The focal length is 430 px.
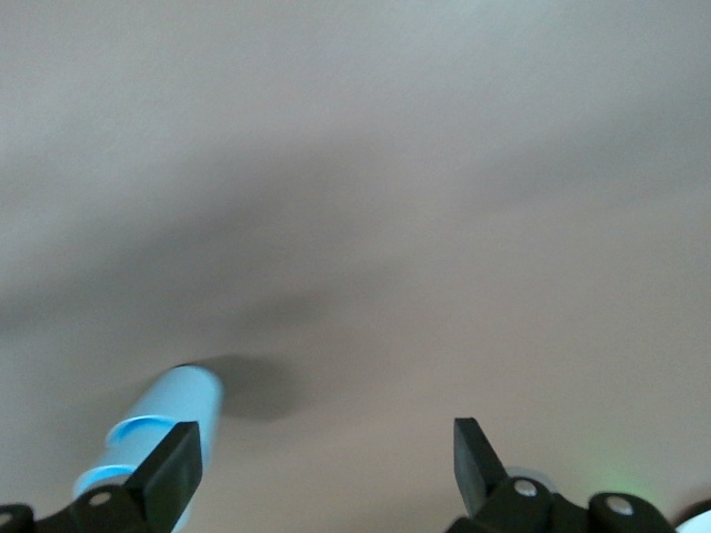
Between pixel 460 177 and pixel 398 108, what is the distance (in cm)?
7.3

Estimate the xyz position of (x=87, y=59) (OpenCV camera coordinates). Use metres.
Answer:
(-0.194, -0.150, 0.305)

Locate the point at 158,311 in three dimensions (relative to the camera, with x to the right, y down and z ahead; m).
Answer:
(-0.180, 0.039, 0.385)

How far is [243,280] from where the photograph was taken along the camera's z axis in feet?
1.235

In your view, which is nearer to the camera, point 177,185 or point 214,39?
point 214,39

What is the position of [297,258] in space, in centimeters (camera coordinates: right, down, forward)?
(-5.2, -0.9, 36.9)

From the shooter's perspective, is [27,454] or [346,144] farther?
[27,454]

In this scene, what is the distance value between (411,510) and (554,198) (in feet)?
1.218

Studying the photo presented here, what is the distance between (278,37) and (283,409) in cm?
33.4

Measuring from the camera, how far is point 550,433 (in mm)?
450

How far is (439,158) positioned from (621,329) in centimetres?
24.1

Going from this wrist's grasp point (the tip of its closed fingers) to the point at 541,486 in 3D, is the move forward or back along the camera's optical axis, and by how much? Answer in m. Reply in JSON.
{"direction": "back", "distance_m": 0.059}

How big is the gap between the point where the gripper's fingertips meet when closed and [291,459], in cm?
33.5

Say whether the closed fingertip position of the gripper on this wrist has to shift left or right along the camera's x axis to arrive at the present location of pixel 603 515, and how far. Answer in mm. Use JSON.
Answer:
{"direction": "right", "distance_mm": 65}

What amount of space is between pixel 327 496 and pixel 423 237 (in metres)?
0.321

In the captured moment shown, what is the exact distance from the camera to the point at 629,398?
1.418ft

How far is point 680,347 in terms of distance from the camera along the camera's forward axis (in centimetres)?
40.8

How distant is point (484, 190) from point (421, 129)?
2.82 inches

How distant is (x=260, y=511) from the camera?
19.24 inches

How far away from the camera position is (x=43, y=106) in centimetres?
31.5

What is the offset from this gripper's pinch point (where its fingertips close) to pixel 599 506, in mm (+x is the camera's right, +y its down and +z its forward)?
(65, -6, -68)

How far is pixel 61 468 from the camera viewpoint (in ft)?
1.472

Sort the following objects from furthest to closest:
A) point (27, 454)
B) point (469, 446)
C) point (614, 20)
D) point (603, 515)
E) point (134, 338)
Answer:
1. point (27, 454)
2. point (134, 338)
3. point (614, 20)
4. point (469, 446)
5. point (603, 515)

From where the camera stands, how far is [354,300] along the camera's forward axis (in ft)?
1.266

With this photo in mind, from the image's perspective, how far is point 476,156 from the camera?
0.335 m

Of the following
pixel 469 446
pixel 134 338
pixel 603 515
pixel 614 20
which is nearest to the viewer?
pixel 603 515

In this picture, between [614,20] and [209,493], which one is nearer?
[614,20]
